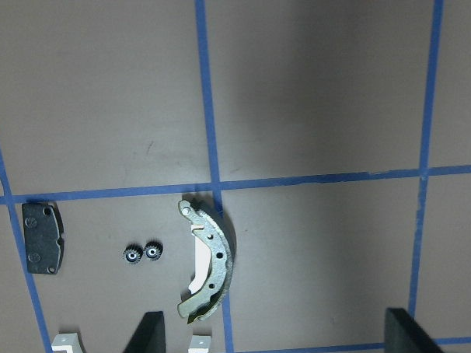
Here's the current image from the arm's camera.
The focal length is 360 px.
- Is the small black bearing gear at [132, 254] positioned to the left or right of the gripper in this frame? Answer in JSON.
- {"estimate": "left"}
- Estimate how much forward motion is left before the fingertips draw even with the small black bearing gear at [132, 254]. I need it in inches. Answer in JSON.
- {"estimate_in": 11.5}
